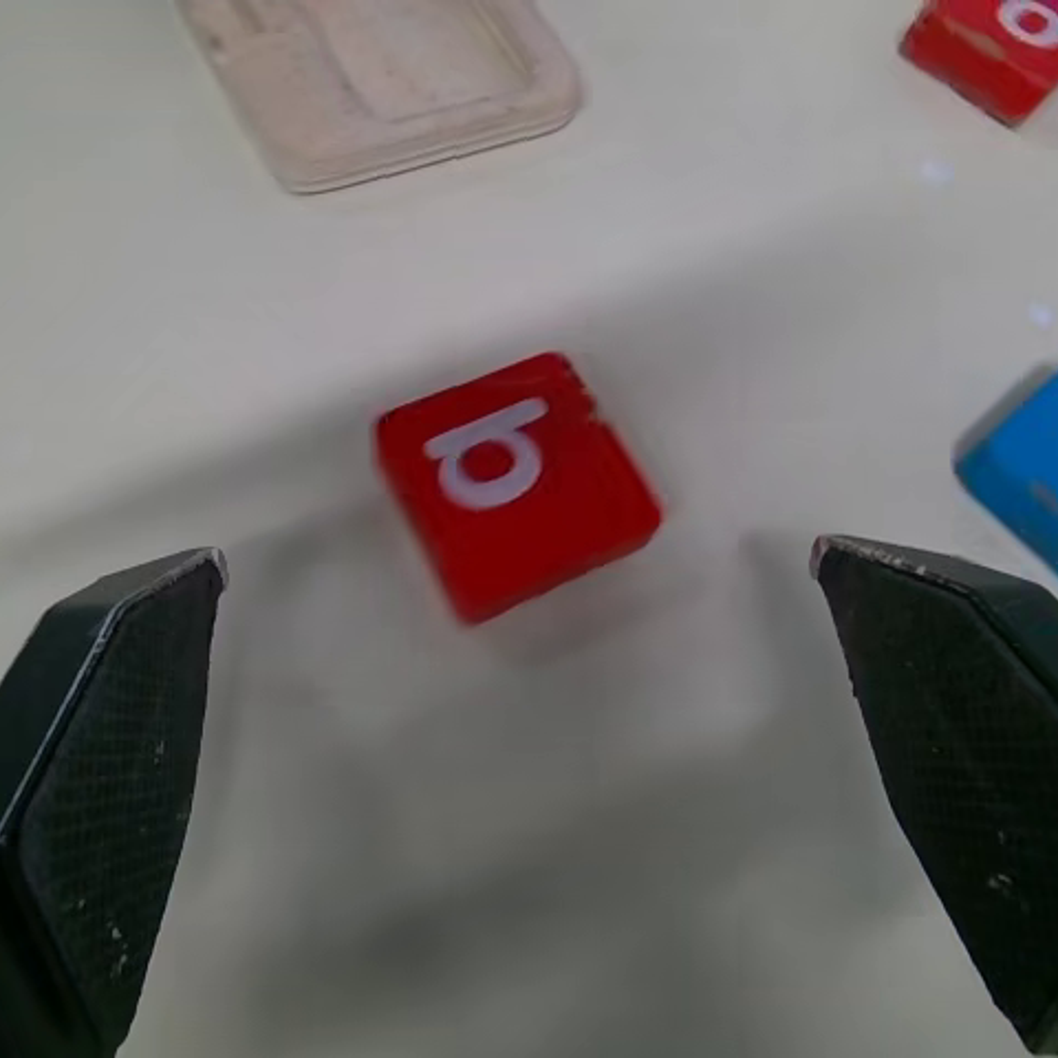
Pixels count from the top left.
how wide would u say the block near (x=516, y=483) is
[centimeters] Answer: approximately 3.1 centimeters
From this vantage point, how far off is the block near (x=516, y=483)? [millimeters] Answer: approximately 118 millimeters
